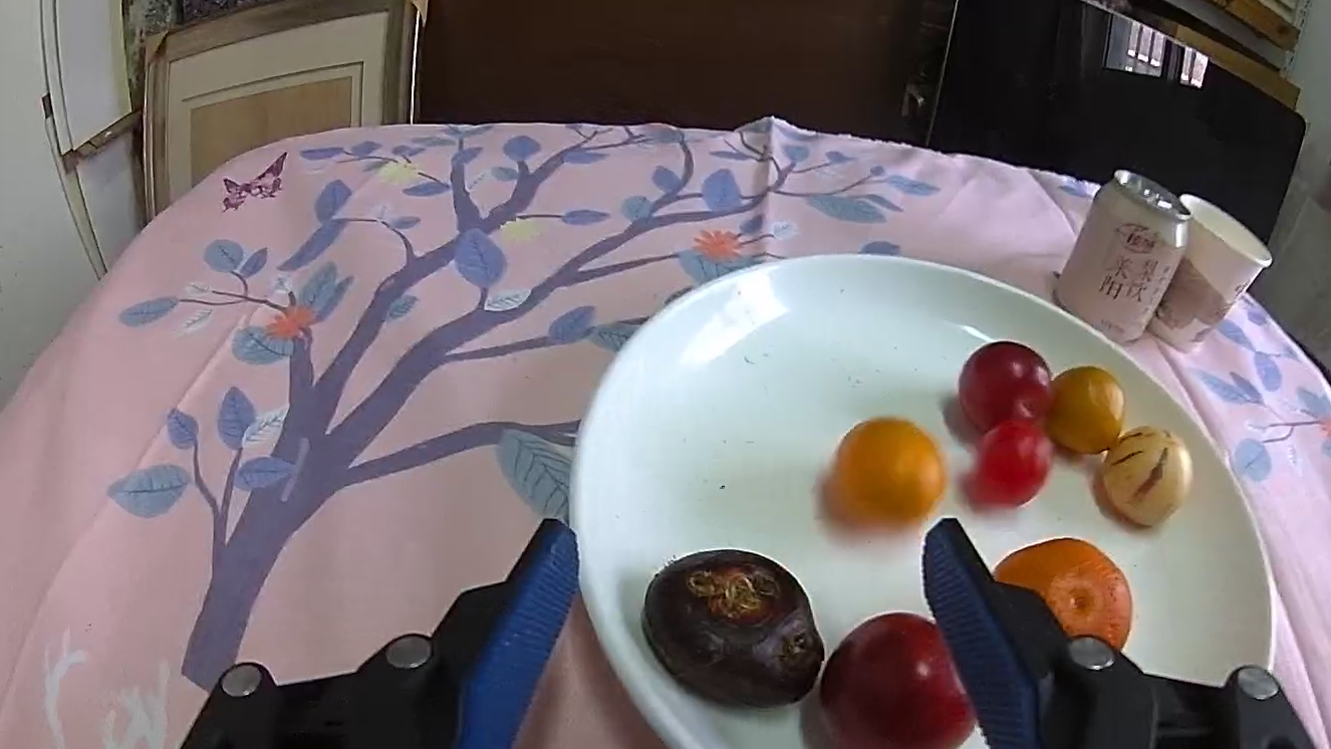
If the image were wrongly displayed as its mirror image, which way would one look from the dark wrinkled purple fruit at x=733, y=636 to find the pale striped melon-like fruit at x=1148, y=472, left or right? Left.
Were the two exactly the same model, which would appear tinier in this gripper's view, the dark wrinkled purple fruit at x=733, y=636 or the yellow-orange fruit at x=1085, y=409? The yellow-orange fruit.
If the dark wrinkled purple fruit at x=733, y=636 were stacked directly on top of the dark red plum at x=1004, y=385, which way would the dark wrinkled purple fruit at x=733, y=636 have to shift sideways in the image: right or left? Right.
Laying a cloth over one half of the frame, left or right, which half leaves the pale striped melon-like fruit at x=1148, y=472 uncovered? Left.
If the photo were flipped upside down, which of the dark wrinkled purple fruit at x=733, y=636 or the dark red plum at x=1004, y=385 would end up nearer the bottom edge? The dark red plum.
